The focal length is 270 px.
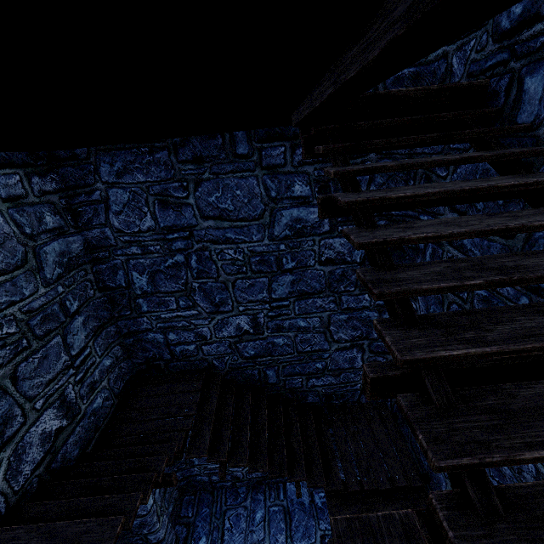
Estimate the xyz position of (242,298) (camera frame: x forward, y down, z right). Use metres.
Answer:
(5.62, 0.55, -0.61)

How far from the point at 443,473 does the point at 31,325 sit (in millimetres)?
6973

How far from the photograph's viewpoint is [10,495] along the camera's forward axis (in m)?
3.29

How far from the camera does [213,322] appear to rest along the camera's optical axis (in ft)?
19.1

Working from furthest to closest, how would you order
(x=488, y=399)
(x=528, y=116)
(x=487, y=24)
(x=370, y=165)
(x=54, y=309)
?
1. (x=54, y=309)
2. (x=487, y=24)
3. (x=528, y=116)
4. (x=370, y=165)
5. (x=488, y=399)

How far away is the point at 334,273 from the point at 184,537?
26.6ft

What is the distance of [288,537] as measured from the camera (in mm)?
7035

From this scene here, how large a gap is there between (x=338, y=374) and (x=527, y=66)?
5.98 m

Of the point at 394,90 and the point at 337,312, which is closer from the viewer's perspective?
the point at 394,90

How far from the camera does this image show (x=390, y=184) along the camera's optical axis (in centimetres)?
479

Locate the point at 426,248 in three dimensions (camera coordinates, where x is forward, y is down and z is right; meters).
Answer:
(4.53, -0.39, 2.57)

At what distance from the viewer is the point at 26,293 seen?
12.4ft

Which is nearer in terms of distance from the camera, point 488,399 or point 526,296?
point 488,399

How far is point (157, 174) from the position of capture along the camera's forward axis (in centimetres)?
461

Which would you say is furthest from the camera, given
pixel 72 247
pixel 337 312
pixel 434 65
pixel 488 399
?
pixel 337 312

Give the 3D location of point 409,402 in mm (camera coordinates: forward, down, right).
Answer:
(1322, 634, 667)

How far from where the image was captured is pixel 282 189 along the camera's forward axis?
15.7 feet

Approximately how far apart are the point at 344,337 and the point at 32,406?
215 inches

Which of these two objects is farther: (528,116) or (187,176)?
(187,176)

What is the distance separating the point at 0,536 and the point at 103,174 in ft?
15.5

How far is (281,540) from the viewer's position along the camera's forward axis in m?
7.00

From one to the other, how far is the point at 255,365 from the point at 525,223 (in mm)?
5604

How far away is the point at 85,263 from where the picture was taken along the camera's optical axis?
4930 millimetres
